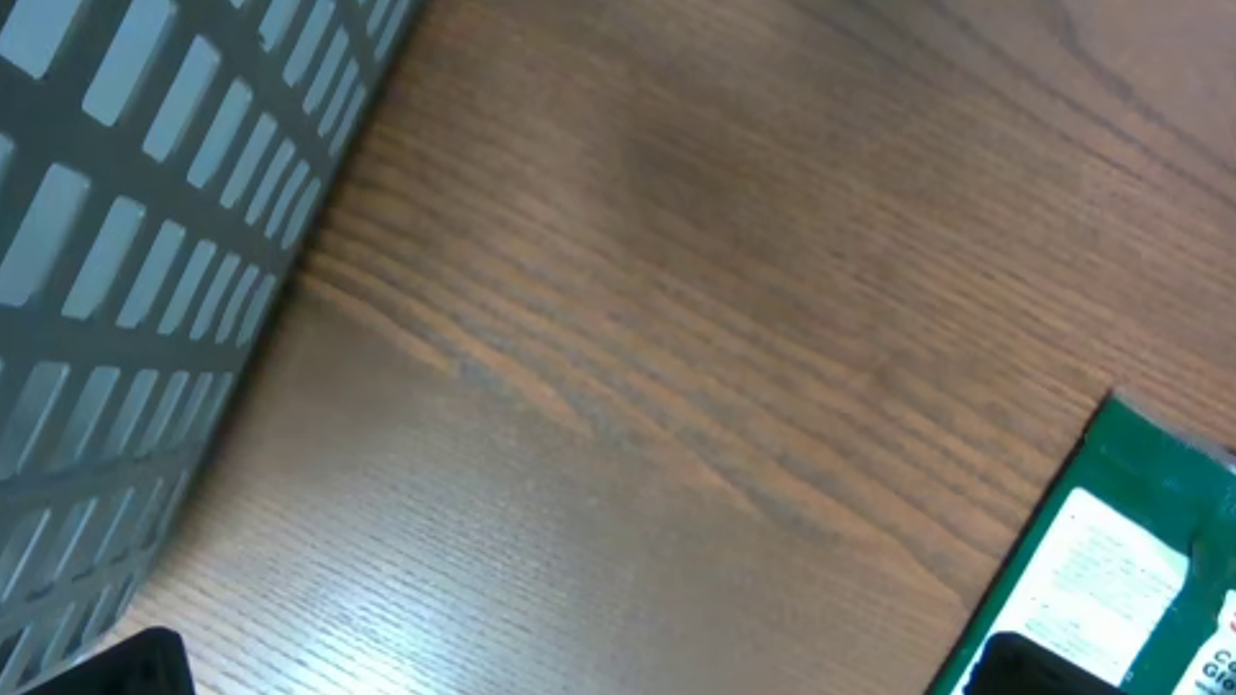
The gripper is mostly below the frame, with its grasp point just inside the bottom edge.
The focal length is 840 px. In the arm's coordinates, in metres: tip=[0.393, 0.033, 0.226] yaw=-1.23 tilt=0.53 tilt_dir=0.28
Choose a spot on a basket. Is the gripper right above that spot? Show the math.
Basket: pixel (3, 226)
Spot straight below the gripper: (548, 514)
Error right in the image: about -0.091 m
Error up in the image: about 0.062 m
Image right, in the arm's axes = (cos(yaw), sin(yaw)) = (cos(-1.23), sin(-1.23)) = (0.334, -0.942)
Image up, in the arm's axes = (-sin(yaw), cos(yaw)) = (0.942, 0.334)
Move = error right * image right + error up * image up = -0.091 * (0.334, -0.942) + 0.062 * (0.942, 0.334) = (0.028, 0.106) m
Goal = tip + move = (0.393, 0.033) + (0.028, 0.106) = (0.421, 0.139) m
Length of the move = sqrt(0.028^2 + 0.106^2) = 0.110 m
Lined up (within 0.02 m)? 0.110 >= 0.02, so no
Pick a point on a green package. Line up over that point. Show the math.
Green package: pixel (1196, 619)
Spot straight below the gripper: (548, 514)
Error right in the image: about 0.252 m
Error up in the image: about -0.038 m
Image right, in the arm's axes = (cos(yaw), sin(yaw)) = (cos(-1.23), sin(-1.23)) = (0.334, -0.942)
Image up, in the arm's axes = (-sin(yaw), cos(yaw)) = (0.942, 0.334)
Move = error right * image right + error up * image up = 0.252 * (0.334, -0.942) + (-0.038) * (0.942, 0.334) = (0.048, -0.250) m
Goal = tip + move = (0.393, 0.033) + (0.048, -0.250) = (0.441, -0.217) m
Length of the move = sqrt(0.048^2 + (-0.250)^2) = 0.255 m
Lined up to begin with (within 0.02 m)? 0.255 >= 0.02, so no
